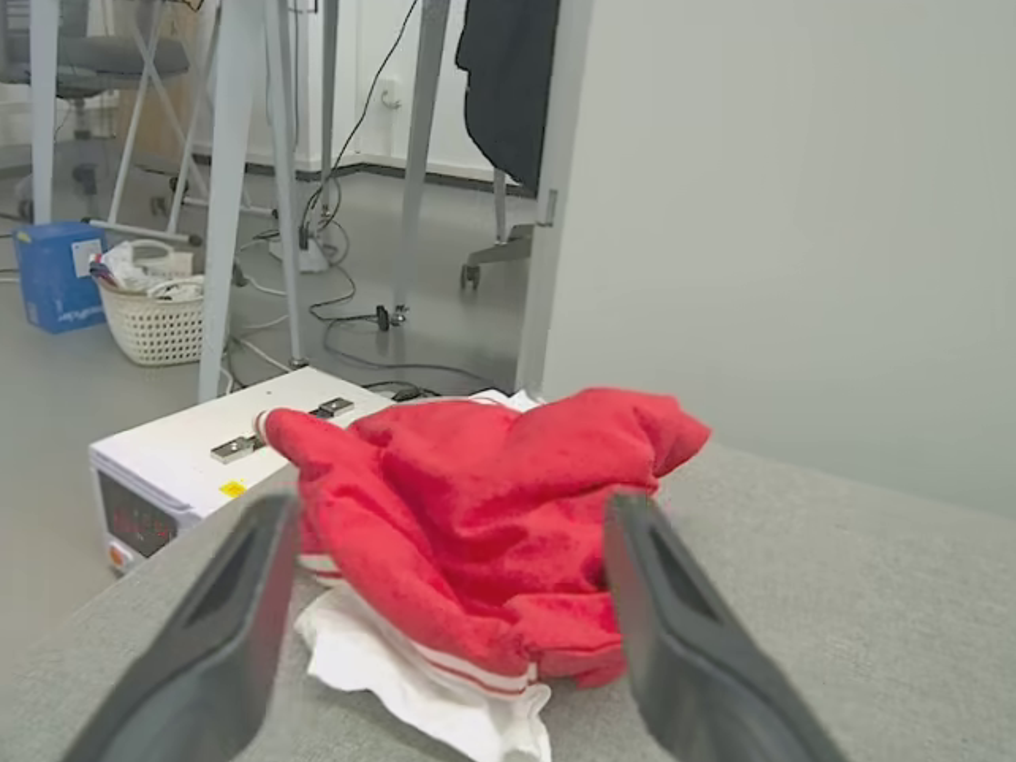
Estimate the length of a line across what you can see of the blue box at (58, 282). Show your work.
Actual size ≈ 21.8 cm
Edges: (58, 222), (58, 331)
Apparent size = 331 - 222 = 109 px
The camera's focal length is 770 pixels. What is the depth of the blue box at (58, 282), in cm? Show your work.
Depth = focal length × actual size / apparent size = 770 × 21.8 / 109 = 154.0 cm
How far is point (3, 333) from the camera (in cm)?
163.9
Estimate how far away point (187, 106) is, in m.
2.607
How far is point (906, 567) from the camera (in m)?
0.373
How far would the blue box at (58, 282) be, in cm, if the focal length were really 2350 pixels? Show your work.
Depth = focal length × actual size / apparent size = 2350 × 21.8 / 109 = 470.0 cm
